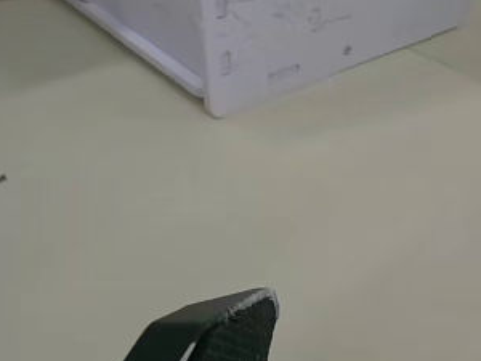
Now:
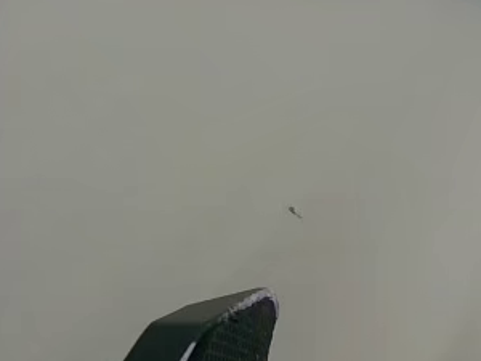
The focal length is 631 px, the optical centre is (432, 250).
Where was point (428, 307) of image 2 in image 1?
out of view
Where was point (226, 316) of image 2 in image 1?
on the gripper
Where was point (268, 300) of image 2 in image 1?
on the gripper
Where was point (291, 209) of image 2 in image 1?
out of view
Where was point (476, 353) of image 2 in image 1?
out of view
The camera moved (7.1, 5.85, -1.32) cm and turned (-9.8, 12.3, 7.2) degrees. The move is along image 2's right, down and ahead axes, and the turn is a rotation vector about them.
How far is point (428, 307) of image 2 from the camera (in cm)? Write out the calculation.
Same point in image 1: out of view, so can't triangulate
Estimated depth ≈ 19.6 cm
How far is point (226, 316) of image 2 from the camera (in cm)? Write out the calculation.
Same point in image 1: it moves with the camera, so can't triangulate
Estimated depth ≈ 8.1 cm
